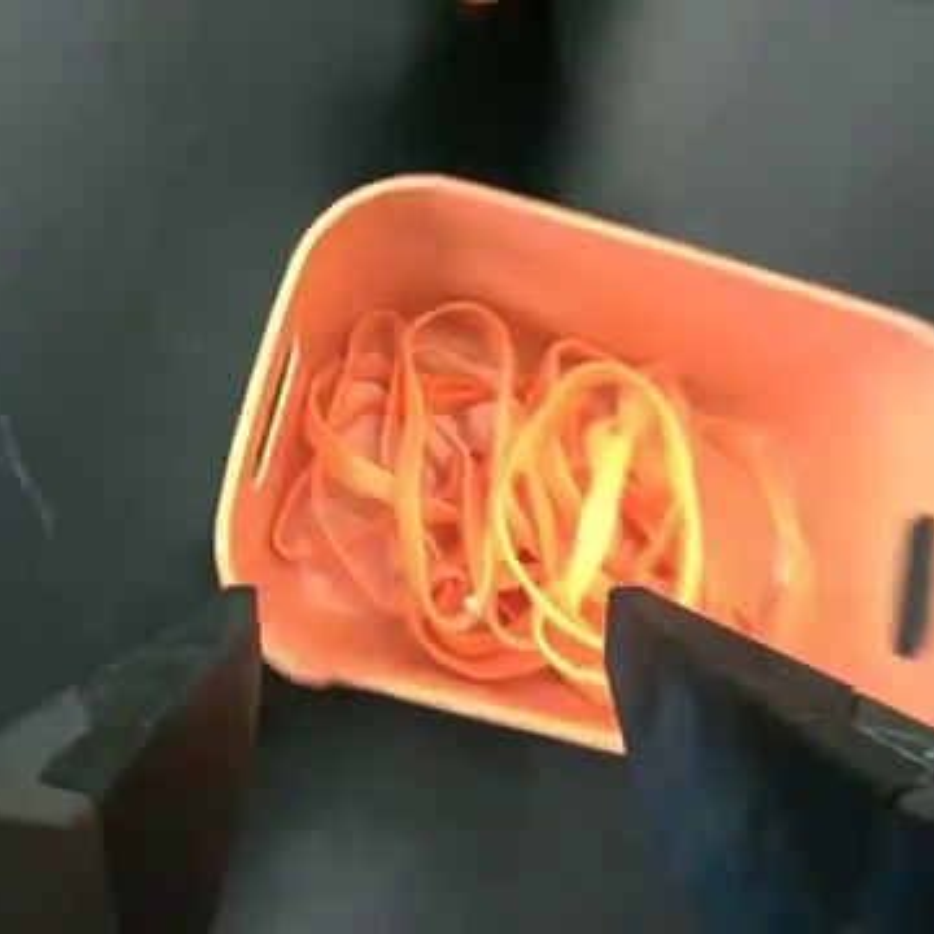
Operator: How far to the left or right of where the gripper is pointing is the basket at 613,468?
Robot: About 4.7 cm to the right, I think.
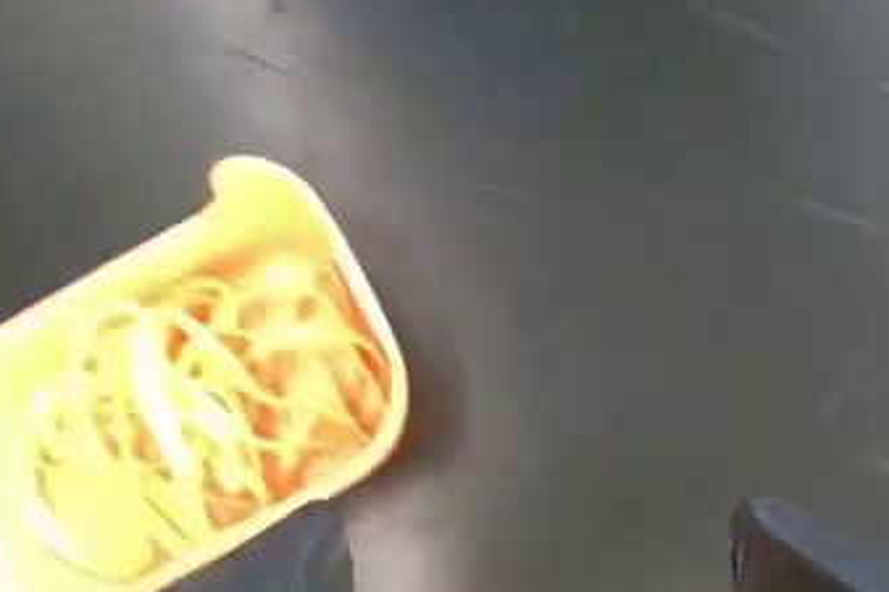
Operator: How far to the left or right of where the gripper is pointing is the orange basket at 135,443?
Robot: About 12.6 cm to the left, I think.
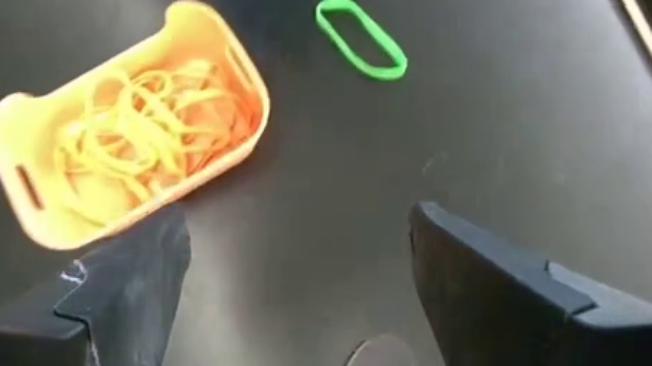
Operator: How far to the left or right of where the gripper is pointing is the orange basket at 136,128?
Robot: About 9.4 cm to the left, I think.
